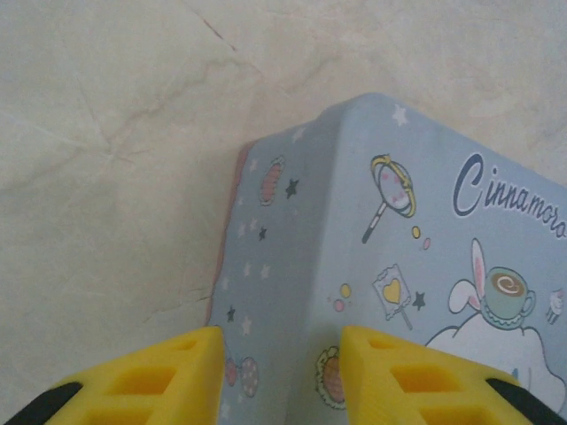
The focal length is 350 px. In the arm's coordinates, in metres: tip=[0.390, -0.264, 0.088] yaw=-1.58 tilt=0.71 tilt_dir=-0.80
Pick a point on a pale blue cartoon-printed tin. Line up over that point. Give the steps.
Pale blue cartoon-printed tin: pixel (425, 266)
Going straight down, the gripper lands at: (281, 345)
Offset right in the image ≈ 0.049 m
Offset up in the image ≈ 0.018 m
Image right, in the arm's axes = (cos(yaw), sin(yaw)) = (cos(-1.58), sin(-1.58)) = (-0.009, -1.000)
Image up, in the arm's axes = (-sin(yaw), cos(yaw)) = (1.000, -0.009)
Move = offset right × image right + offset up × image up = 0.049 × (-0.009, -1.000) + 0.018 × (1.000, -0.009) = (0.018, -0.049) m
Target = tip + move = (0.390, -0.264) + (0.018, -0.049) = (0.408, -0.313) m
Distance to move = √(0.018² + (-0.049)²) = 0.052 m
Lined up before the move (within 0.02 m)? 0.052 ≥ 0.02, so no
